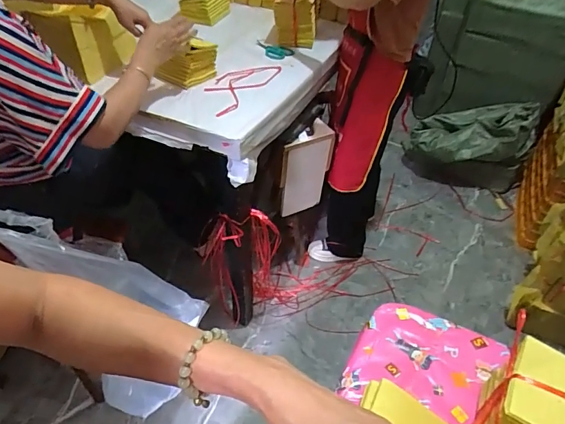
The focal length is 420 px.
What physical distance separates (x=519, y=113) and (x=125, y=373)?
1940 millimetres

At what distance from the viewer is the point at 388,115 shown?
1.401 meters

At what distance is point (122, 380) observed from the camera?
1033 millimetres

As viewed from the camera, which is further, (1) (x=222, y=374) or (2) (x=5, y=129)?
(2) (x=5, y=129)

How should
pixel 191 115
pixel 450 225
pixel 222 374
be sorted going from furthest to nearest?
pixel 450 225
pixel 191 115
pixel 222 374

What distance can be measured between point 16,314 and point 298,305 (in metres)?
1.331

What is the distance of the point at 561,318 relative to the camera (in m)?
1.384

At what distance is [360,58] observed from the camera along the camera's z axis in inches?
48.90

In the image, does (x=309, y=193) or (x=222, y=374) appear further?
(x=309, y=193)

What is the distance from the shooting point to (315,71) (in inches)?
47.49

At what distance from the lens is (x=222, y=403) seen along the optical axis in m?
1.372

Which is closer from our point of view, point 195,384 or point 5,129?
point 195,384

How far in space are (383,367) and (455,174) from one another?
1540 millimetres

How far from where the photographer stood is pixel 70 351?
0.331 m

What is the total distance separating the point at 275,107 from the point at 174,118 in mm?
255

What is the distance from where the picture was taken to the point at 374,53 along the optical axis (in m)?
1.190

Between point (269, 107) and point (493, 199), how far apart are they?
140.4 cm

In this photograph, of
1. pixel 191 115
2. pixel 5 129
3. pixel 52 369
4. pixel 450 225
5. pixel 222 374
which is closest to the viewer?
pixel 222 374

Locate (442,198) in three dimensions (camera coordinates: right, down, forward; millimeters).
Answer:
(755, -63, 1965)

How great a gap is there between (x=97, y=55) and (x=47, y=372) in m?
0.993

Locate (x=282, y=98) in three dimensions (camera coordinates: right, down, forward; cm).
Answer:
(0.1, -29.9, 110.0)

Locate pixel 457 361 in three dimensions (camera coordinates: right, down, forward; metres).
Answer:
(0.276, 0.236, 0.659)

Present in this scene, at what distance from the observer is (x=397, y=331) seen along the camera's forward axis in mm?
690
